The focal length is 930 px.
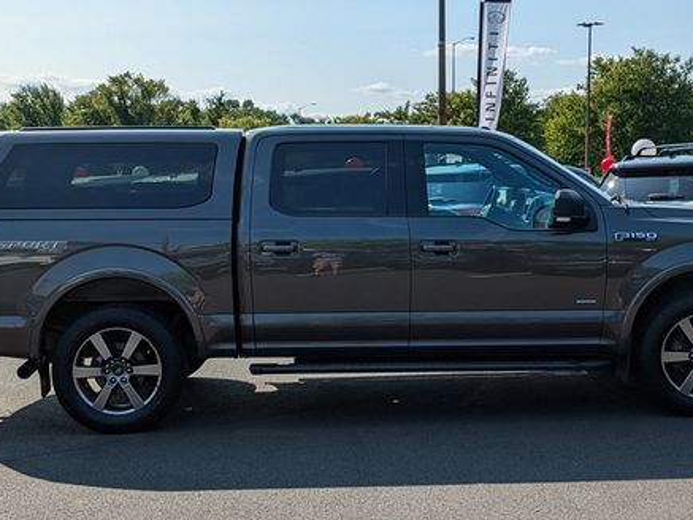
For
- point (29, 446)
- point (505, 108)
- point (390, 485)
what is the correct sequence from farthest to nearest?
point (505, 108)
point (29, 446)
point (390, 485)

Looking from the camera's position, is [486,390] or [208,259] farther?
[486,390]

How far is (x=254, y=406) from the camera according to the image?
22.7 ft

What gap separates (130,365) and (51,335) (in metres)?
0.64

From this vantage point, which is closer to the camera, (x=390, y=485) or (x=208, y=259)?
(x=390, y=485)

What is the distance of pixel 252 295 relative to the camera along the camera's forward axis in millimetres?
6065

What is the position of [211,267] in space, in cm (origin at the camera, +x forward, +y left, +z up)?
(603, 87, -5)

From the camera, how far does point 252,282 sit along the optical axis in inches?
238

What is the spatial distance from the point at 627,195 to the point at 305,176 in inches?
206

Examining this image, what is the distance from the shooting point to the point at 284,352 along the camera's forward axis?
20.2 ft

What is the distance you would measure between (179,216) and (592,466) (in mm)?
3003

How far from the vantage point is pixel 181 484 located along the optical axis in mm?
5137

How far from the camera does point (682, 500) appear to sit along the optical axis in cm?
463

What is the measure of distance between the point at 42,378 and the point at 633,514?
155 inches

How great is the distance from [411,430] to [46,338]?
8.28ft

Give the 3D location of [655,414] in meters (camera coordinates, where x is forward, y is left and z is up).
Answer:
(6.31, -2.13, -1.06)

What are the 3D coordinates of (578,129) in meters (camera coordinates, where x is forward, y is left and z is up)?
(62.97, -15.88, 8.97)

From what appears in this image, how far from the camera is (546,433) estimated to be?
593cm

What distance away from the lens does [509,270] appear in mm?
6054

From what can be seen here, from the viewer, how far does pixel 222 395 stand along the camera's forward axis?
7.29m

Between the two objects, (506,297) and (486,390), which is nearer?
(506,297)

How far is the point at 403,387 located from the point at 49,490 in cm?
307

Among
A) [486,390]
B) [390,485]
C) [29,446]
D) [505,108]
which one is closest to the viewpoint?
[390,485]
